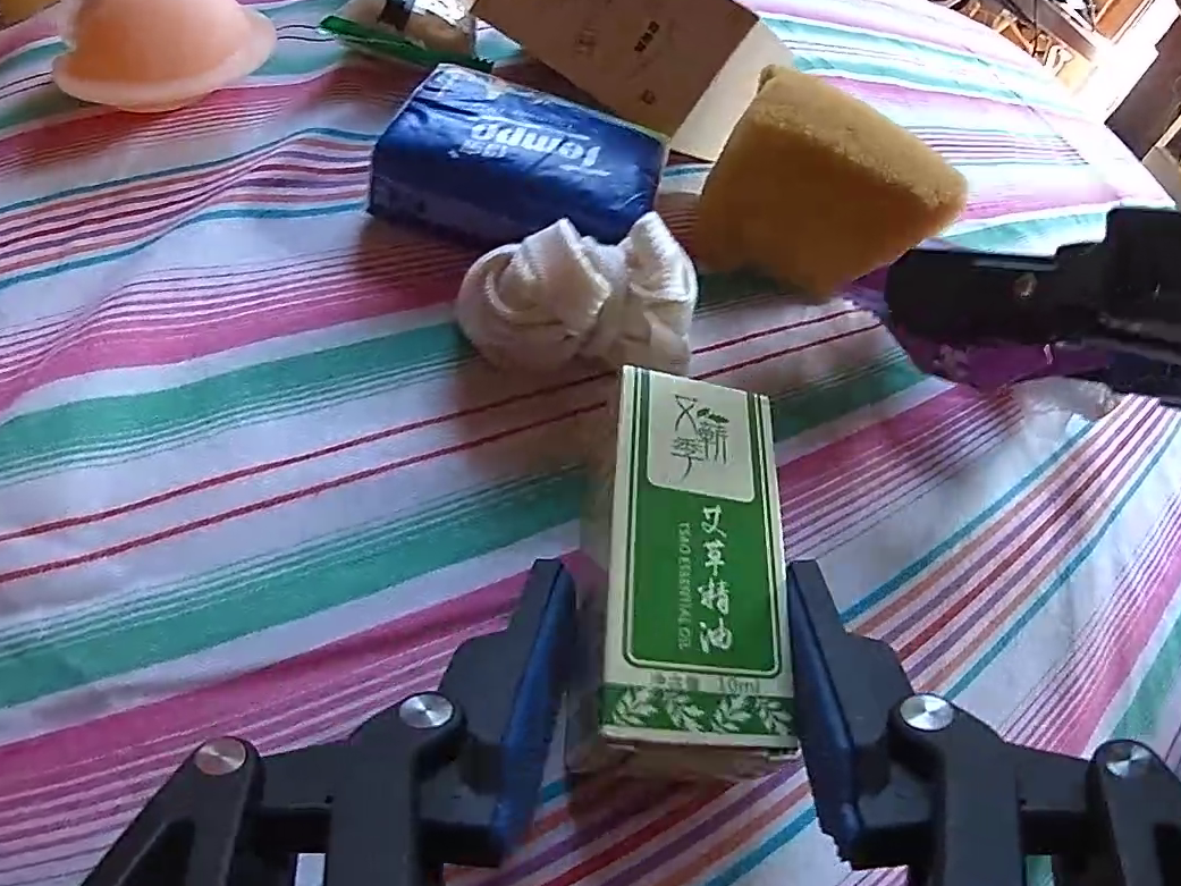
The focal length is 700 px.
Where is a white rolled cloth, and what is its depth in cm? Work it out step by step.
Pixel: (576, 295)
Edge pixels: (458, 293), (697, 293)
Apparent span = 697 − 458 = 239 px
True span ≈ 5.2 cm
Depth = focal length × true span ÷ apparent span = 700 × 5.2 ÷ 239 = 15.2 cm
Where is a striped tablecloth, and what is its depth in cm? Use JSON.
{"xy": [123, 397], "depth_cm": 11.3}
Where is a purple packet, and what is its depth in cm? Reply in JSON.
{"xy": [962, 363], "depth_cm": 15.7}
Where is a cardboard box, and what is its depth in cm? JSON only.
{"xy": [622, 23], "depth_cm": 19.9}
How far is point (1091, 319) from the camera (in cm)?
11.3
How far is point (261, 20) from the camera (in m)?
0.174
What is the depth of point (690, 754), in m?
0.096
